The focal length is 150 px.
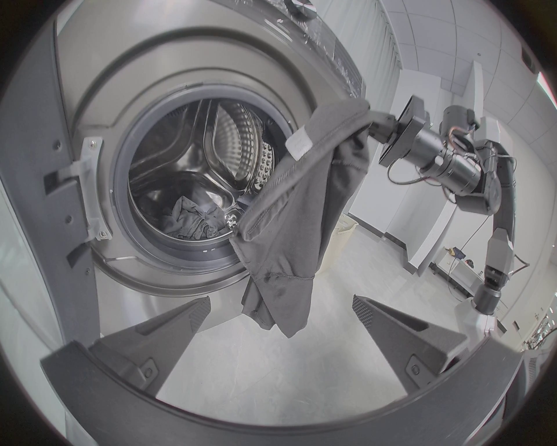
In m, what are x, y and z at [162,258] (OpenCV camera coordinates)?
(-0.191, 0.058, 0.209)

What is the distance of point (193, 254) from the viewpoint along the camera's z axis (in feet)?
0.973

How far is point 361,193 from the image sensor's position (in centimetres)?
210.2

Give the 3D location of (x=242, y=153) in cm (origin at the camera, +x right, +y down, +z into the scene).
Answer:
(-13.1, -26.2, 52.4)

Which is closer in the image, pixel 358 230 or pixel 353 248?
pixel 353 248

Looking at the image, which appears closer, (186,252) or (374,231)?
(186,252)

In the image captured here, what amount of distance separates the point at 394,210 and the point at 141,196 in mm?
2601

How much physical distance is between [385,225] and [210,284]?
2443mm

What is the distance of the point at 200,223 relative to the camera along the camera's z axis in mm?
376

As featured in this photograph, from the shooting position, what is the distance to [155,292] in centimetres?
21.4

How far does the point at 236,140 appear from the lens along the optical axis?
0.479 meters

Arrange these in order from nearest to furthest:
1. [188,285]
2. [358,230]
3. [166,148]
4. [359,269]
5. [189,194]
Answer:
[188,285]
[166,148]
[189,194]
[359,269]
[358,230]

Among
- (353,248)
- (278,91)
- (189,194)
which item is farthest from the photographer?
(353,248)

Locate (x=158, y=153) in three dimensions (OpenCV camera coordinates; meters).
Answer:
(-0.334, -0.196, 0.328)

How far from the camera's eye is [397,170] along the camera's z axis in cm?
172.4

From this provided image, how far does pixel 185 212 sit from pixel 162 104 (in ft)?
0.975

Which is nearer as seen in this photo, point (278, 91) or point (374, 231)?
point (278, 91)

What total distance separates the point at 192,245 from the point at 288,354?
48.2cm

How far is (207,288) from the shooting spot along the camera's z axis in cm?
30.6

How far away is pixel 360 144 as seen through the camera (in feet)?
0.468

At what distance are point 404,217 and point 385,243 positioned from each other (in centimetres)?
51.2

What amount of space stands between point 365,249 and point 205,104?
1.737m

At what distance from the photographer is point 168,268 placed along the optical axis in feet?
0.732
